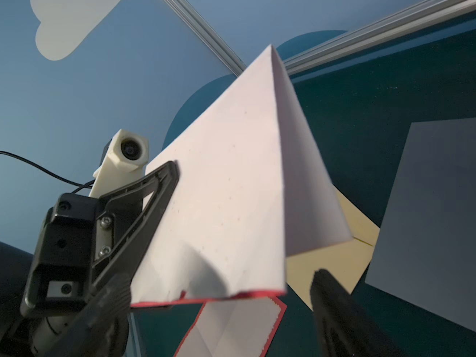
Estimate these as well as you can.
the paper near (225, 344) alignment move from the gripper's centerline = Right: 19 millimetres / down: 330 millimetres.
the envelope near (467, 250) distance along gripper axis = 108 millimetres.
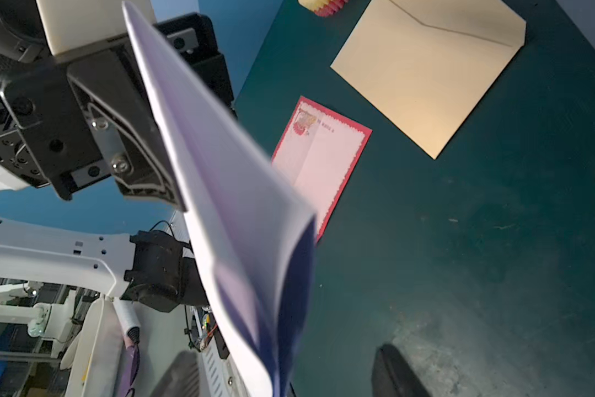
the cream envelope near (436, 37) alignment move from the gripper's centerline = Right: 160 millimetres / up: 26 millimetres.
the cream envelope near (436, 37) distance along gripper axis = 322 millimetres.
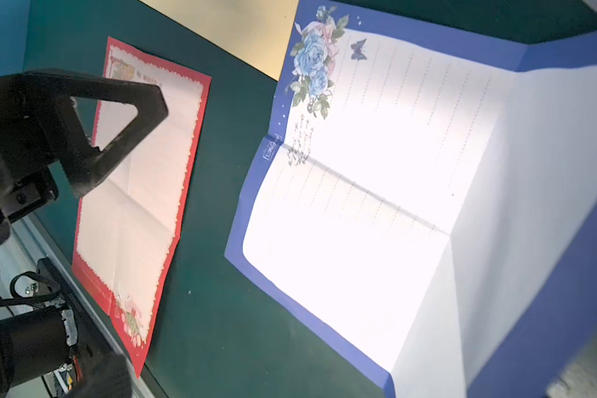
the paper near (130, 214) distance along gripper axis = 235 millimetres.
